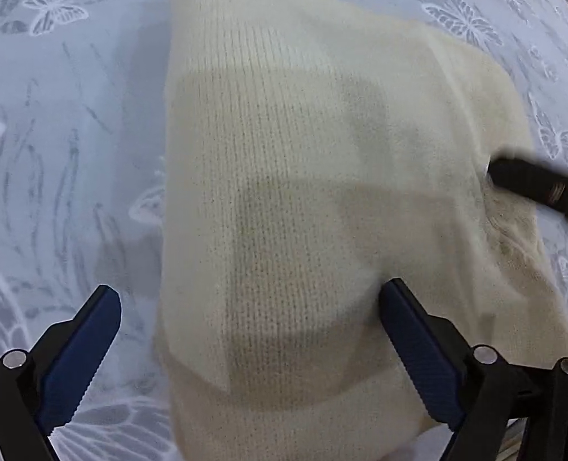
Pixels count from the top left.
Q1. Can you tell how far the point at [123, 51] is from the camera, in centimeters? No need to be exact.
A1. 20 cm

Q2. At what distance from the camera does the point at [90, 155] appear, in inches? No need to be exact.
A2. 7 in

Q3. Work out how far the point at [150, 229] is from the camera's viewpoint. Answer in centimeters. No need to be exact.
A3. 18 cm

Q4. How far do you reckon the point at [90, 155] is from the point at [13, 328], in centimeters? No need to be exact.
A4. 11 cm

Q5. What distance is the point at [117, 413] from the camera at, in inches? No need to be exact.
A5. 6 in

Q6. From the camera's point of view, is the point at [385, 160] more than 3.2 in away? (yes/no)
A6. Yes

